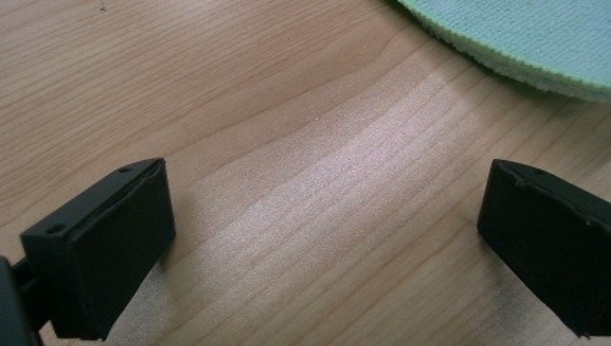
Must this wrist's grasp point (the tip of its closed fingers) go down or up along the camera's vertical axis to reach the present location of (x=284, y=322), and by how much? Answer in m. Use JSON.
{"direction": "down", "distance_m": 0.034}

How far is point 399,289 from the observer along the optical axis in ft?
0.29

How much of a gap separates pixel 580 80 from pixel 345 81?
78mm

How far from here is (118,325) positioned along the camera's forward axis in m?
0.08

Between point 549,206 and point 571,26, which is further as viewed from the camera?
point 571,26

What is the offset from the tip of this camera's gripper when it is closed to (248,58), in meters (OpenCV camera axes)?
(-0.032, -0.051, 0.008)

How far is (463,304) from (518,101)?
0.08m

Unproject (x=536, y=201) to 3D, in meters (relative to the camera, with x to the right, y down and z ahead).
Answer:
(0.050, 0.006, 0.067)

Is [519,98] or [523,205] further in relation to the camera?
[519,98]

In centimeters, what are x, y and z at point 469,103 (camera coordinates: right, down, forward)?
(6.0, -2.5, 11.4)

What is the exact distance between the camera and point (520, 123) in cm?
11.1

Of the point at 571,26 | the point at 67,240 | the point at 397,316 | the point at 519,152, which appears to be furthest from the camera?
the point at 571,26

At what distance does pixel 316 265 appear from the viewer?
0.09m

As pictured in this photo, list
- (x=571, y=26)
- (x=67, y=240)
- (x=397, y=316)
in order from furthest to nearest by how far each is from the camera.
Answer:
(x=571, y=26)
(x=397, y=316)
(x=67, y=240)

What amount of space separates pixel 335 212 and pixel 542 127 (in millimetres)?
82

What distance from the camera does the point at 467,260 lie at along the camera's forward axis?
91mm

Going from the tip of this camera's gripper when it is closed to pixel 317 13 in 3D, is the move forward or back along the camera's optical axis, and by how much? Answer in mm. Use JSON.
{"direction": "forward", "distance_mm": 18}

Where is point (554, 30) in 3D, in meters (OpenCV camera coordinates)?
(0.102, -0.057, 0.126)

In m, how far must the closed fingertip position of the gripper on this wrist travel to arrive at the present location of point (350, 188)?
0.01

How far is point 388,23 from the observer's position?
0.423ft

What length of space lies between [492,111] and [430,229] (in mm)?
52

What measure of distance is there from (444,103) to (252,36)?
0.257 feet

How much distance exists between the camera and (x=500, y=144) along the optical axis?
0.11 meters

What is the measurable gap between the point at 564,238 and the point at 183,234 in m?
0.09

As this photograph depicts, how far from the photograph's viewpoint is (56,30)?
0.12 m

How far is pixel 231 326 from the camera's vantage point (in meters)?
0.08

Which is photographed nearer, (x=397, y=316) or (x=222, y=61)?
(x=397, y=316)
